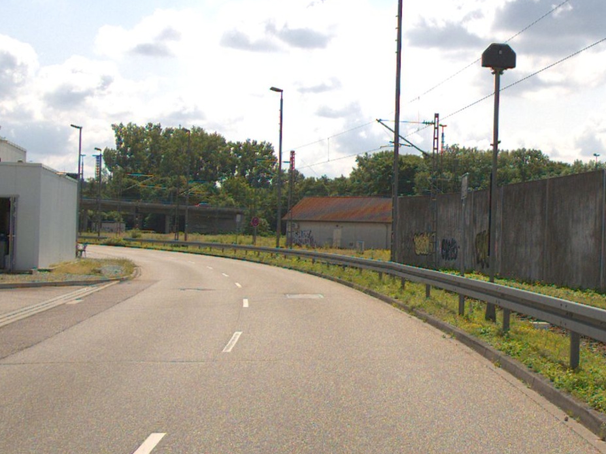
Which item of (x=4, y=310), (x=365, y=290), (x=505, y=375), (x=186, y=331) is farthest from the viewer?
(x=365, y=290)

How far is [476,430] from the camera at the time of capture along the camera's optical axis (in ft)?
27.6

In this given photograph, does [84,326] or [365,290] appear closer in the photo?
[84,326]

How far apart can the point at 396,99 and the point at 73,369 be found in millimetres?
25539

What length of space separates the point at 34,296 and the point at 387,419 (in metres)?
19.3

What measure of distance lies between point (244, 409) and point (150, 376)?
2638mm

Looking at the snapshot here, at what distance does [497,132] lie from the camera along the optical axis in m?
19.5

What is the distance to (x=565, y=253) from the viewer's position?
126 feet

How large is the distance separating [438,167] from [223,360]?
40865 millimetres

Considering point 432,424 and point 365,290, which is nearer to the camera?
point 432,424

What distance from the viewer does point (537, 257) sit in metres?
41.7

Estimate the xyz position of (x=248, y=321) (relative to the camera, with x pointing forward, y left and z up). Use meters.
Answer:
(19.66, 0.99, -1.66)

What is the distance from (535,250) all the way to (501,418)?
33829 mm

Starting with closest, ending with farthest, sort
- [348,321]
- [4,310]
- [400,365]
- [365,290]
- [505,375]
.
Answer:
[505,375]
[400,365]
[348,321]
[4,310]
[365,290]

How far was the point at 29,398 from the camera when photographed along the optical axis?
407 inches

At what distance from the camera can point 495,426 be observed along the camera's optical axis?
8648 millimetres

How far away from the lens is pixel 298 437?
826cm

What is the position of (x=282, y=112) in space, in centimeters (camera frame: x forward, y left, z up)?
(6623, 125, 683)

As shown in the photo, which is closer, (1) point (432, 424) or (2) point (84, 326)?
(1) point (432, 424)

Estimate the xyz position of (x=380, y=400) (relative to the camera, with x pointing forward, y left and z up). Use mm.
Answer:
(10148, -748, -1592)

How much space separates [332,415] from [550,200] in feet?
107

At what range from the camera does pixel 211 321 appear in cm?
1958

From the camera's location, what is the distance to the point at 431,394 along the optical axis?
34.1ft
